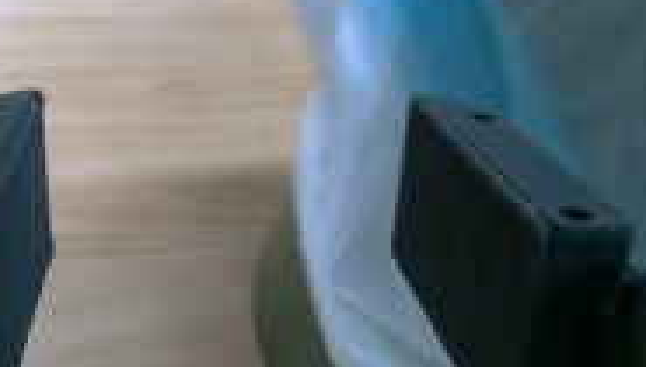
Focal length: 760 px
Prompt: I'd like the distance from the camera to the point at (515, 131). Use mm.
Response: 107

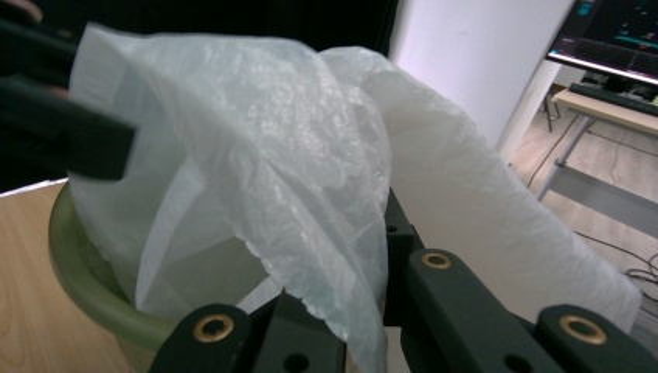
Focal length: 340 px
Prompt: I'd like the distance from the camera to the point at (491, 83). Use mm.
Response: 1584

